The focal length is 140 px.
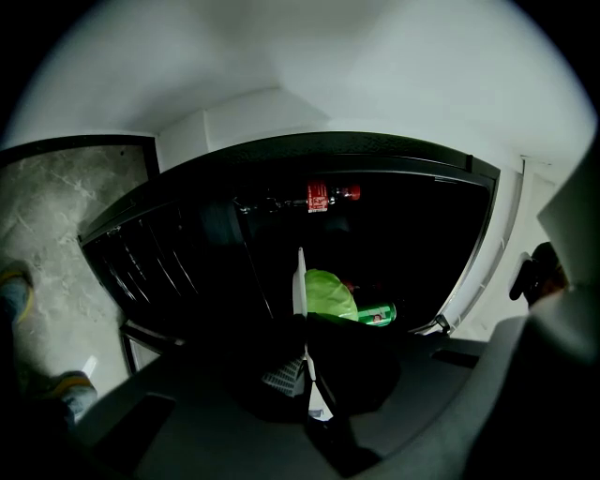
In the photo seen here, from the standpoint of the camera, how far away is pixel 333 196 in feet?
0.50

